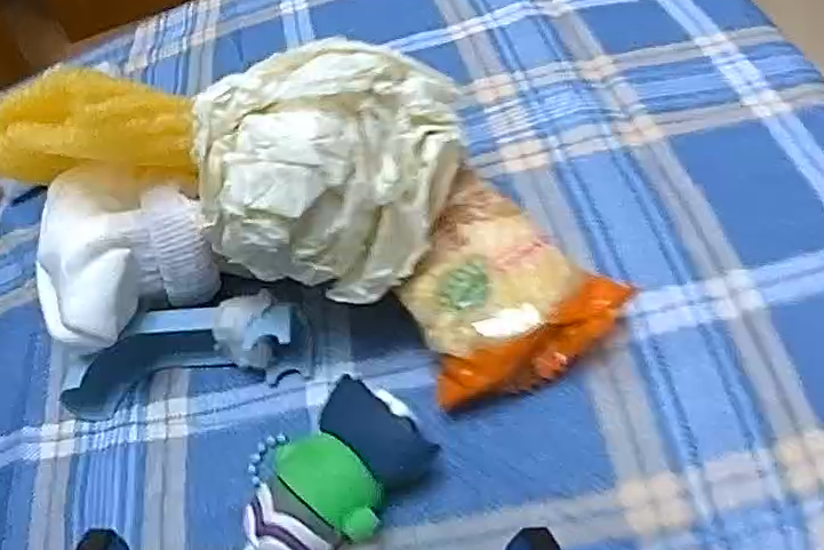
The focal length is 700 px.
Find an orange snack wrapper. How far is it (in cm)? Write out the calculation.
Location: (503, 312)
Edges: (420, 263), (567, 367)
Apparent span = sqrt((567 - 420)^2 + (367 - 263)^2) = 180 px
Actual span ≈ 4.1 cm
Depth = focal length * actual span / apparent span = 700 * 4.1 / 180 = 15.9 cm
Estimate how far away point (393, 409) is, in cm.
14.7
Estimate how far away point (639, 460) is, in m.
0.139
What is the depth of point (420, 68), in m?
0.161
